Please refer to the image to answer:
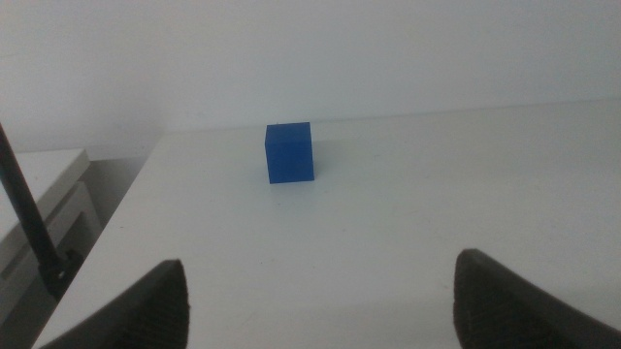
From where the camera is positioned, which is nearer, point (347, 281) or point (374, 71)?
point (347, 281)

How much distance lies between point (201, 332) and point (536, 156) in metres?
0.408

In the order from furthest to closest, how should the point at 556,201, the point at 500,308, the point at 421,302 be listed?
the point at 556,201, the point at 421,302, the point at 500,308

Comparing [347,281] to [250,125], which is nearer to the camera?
[347,281]

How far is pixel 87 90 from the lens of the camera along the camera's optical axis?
0.610 metres

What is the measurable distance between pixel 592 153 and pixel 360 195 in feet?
0.898

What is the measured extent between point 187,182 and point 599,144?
0.482 metres

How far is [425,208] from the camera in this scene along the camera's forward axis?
43.2 cm

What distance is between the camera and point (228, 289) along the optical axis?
35.4 centimetres

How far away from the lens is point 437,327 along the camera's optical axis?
0.306 meters

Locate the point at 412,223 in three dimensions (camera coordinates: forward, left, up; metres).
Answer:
(0.412, -0.096, -0.046)

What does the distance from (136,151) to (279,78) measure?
0.244 meters

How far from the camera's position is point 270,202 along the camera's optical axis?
0.464m

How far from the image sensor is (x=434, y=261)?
0.364m

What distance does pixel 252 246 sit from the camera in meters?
0.399

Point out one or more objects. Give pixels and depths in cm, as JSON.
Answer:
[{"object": "blue cube", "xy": [290, 151], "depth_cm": 47.2}]

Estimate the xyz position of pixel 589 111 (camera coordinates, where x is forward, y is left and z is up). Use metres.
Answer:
(0.599, -0.379, 0.085)

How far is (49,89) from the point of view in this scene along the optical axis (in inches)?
23.94
